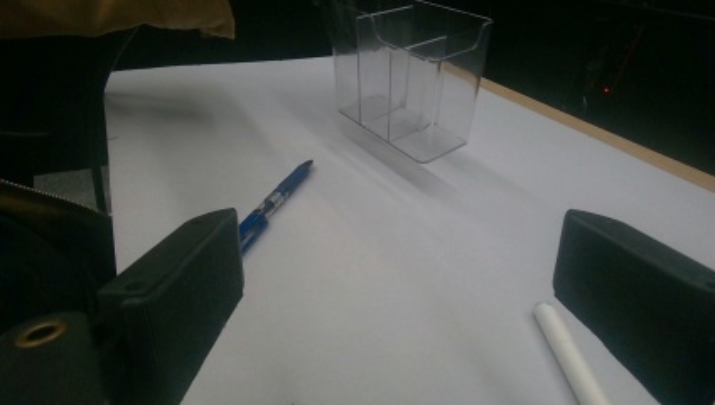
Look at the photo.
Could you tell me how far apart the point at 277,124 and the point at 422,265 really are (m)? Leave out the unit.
0.243
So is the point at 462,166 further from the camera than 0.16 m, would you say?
yes
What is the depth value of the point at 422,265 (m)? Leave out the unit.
0.247
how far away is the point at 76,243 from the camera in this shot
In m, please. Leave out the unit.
0.297
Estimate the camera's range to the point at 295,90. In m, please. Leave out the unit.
0.493
